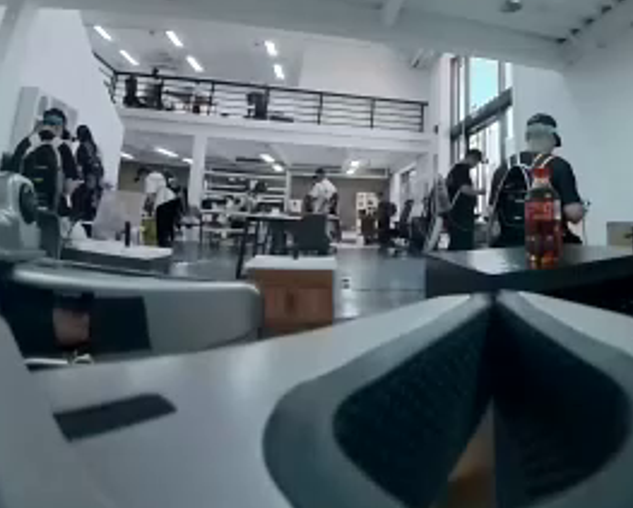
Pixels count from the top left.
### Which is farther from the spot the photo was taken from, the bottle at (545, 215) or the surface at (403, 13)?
The surface at (403, 13) is the more distant one.

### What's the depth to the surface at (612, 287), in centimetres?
I'd say 54 cm.

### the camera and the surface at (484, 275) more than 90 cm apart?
Nope

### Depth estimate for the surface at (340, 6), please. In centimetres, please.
I'd estimate 263 cm.

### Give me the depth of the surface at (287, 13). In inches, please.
Around 106 in.

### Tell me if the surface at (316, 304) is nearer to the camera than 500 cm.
Yep

